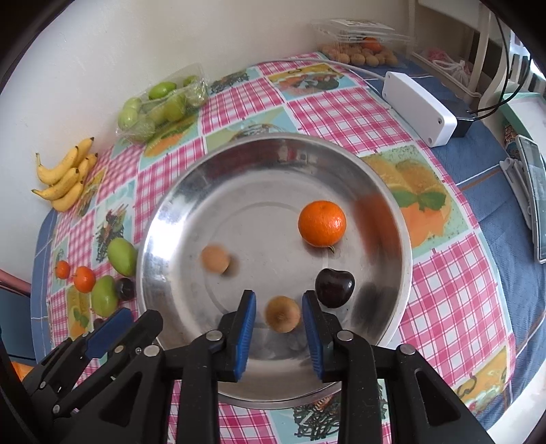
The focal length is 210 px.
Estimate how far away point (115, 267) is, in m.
0.186
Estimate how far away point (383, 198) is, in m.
0.143
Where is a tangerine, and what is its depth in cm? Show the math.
Pixel: (321, 222)
Opposite edges: (298, 223), (346, 223)
Span in the image = 346 - 298 = 48 px
Physical span ~ 3.7 cm
Depth = focal length * physical span / span in the image = 210 * 3.7 / 48 = 16.2 cm
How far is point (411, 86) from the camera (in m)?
0.162
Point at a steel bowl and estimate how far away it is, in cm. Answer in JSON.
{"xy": [243, 196], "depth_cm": 20.6}
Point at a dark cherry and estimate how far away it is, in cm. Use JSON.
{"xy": [334, 286], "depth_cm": 13.9}
